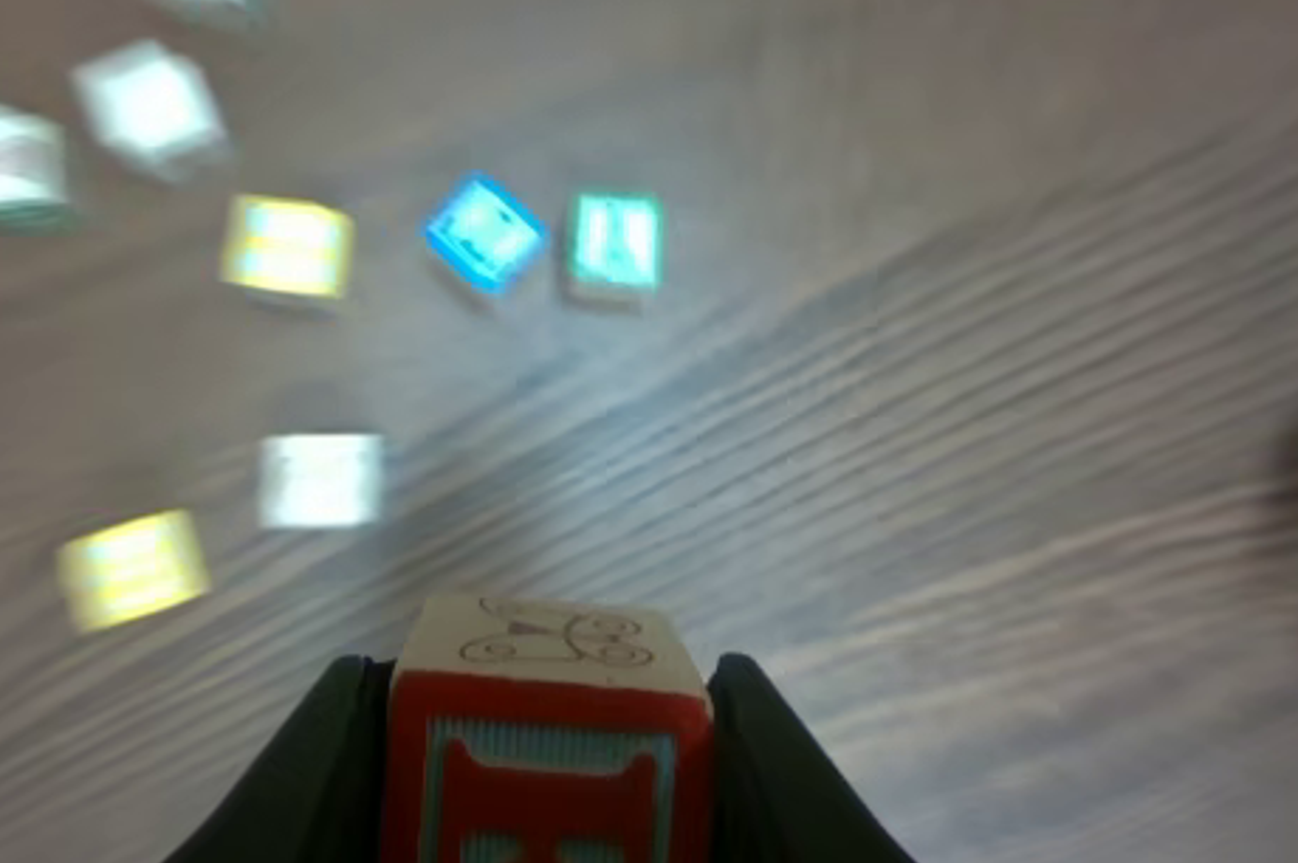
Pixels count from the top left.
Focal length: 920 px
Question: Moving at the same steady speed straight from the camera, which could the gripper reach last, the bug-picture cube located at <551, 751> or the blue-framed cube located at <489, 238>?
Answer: The blue-framed cube

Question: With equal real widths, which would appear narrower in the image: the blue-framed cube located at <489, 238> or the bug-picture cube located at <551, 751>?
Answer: The blue-framed cube

